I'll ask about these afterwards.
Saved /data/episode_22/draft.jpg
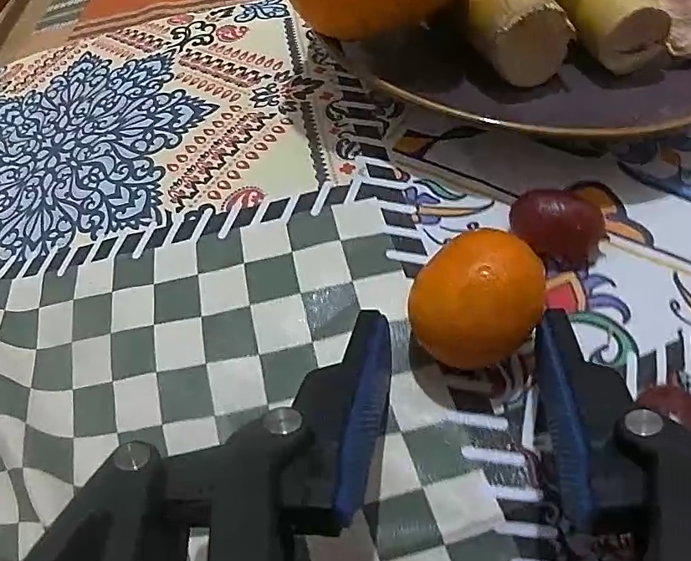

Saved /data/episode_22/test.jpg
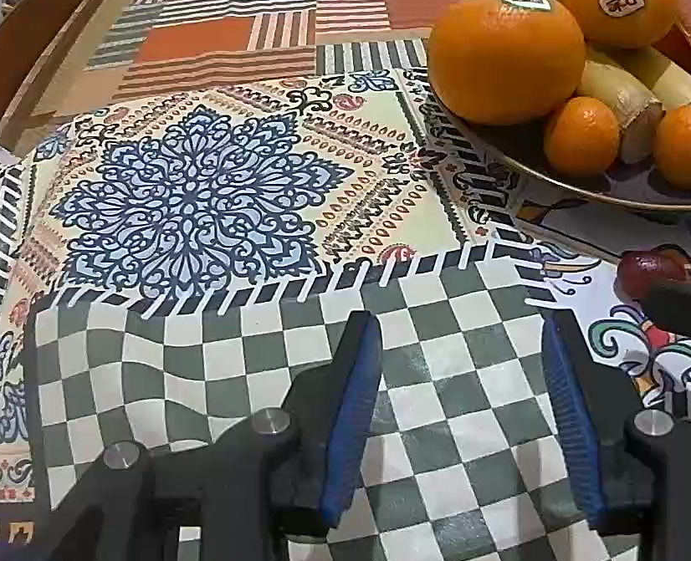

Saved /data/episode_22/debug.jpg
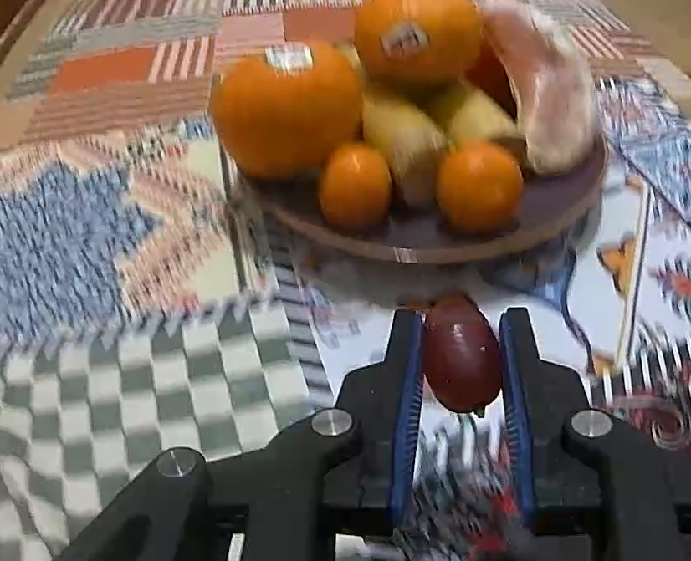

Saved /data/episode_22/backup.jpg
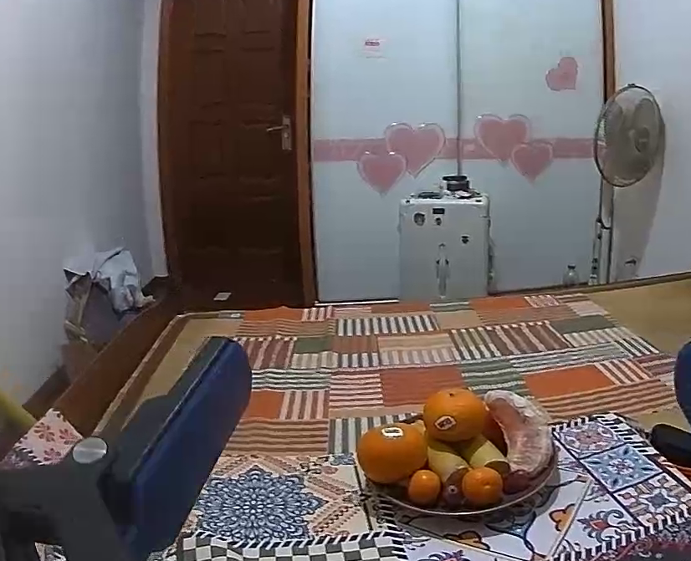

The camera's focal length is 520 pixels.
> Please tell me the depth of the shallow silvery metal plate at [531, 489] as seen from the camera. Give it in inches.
17.3
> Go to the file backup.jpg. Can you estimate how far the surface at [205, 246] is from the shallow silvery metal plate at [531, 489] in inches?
111.5
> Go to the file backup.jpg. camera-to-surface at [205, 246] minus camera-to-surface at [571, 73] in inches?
33.4
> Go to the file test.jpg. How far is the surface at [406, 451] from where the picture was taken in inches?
5.9
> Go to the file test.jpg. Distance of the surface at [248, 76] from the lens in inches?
24.5
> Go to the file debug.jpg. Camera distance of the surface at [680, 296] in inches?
8.2
